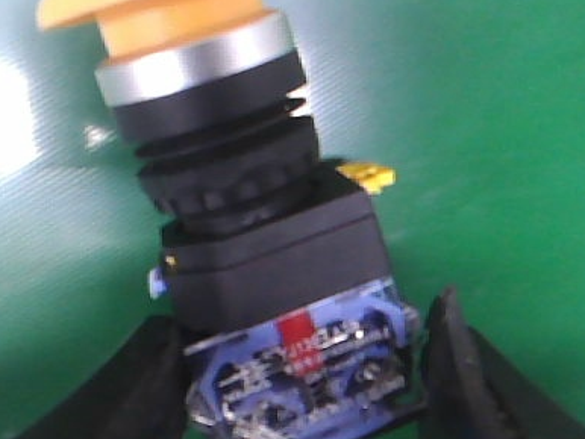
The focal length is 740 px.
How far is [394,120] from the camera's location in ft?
0.473

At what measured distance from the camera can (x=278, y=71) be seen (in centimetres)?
10.7

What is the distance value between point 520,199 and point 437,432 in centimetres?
5.8

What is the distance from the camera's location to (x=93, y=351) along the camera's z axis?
0.144 meters

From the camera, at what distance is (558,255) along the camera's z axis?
0.156 metres

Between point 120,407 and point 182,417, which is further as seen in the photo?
point 182,417

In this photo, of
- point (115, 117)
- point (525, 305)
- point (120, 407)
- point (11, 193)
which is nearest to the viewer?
point (120, 407)

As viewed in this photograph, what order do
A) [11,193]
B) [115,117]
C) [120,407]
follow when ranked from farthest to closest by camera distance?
[11,193] > [115,117] > [120,407]

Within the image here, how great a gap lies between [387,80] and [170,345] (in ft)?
0.217

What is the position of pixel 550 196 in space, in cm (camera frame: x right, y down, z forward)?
(5.3, -0.5, 15.3)

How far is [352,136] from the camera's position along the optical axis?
14.3cm

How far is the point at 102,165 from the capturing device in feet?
0.446

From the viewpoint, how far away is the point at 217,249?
10.8cm

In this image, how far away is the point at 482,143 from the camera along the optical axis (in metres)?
0.148

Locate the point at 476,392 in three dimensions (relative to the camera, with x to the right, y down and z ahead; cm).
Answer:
(2.4, 2.3, 9.7)

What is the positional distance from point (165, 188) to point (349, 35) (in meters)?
0.052

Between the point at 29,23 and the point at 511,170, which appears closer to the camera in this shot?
the point at 29,23

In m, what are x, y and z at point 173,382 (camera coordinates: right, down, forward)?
(-0.018, 0.024, 0.111)

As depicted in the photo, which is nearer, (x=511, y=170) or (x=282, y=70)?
(x=282, y=70)

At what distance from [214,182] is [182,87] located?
14 millimetres

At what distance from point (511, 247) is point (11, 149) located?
9.9 centimetres

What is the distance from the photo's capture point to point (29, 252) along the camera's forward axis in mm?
138
